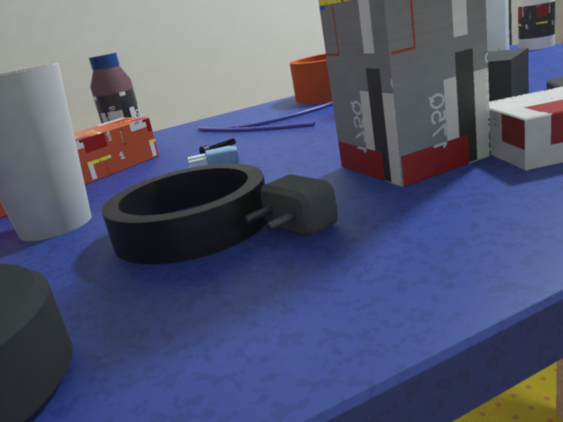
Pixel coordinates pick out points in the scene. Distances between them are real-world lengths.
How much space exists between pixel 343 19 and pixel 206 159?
16.4cm

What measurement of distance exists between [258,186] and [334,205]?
45 millimetres

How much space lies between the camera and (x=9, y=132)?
0.306m

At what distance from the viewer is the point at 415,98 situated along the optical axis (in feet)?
0.973

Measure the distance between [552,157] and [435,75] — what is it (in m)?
0.082

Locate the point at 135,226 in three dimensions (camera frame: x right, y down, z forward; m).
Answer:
(-0.074, 0.008, 0.263)

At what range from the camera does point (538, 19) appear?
70.1 cm

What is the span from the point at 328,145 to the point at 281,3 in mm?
600

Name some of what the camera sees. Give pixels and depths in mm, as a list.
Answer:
- bottle (112, 89): 560 mm
- cup (39, 155): 318 mm

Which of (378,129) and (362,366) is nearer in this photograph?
(362,366)

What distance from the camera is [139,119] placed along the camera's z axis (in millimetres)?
486

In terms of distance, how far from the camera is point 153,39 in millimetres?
858

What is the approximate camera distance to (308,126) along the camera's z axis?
512 mm

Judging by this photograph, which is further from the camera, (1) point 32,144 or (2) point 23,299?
(1) point 32,144

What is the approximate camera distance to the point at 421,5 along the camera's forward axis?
282 mm

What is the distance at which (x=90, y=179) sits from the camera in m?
0.454

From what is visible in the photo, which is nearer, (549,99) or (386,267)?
(386,267)

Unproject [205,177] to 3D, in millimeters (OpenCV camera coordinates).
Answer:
(-50, -22, 338)
